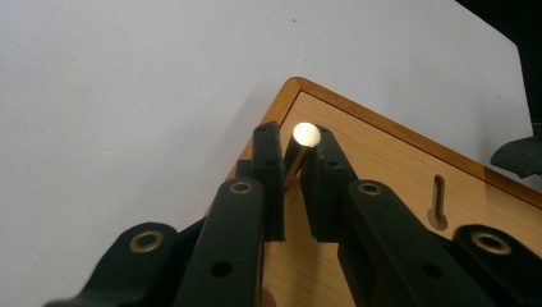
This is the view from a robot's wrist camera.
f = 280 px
Q: Work out whether the upright brass peg @ (x=304, y=136) or the spot at pixel (x=506, y=69) is the more distant one.
A: the spot at pixel (x=506, y=69)
Q: What is the distance between the camera and the spot at pixel (x=91, y=211)? I need it in inches.
A: 4.1 inches
Q: What distance is the spot at pixel (x=270, y=228) from the camera at? I need it in inches.
A: 3.1 inches
Q: Quick check: how far is the upright brass peg @ (x=304, y=136) from the spot at pixel (x=91, y=211)? I need it in inches.
A: 3.4 inches
Q: Is the spot at pixel (x=90, y=65) out past 3 inches from the camera? Yes or no?
A: yes
Q: Compute the depth difference, the spot at pixel (x=332, y=39) minus the spot at pixel (x=87, y=108). I need it in inches.
A: 3.3 inches
Q: If I'm looking through this camera, how far away is the spot at pixel (x=1, y=101)? I need it in inches.
A: 4.3 inches
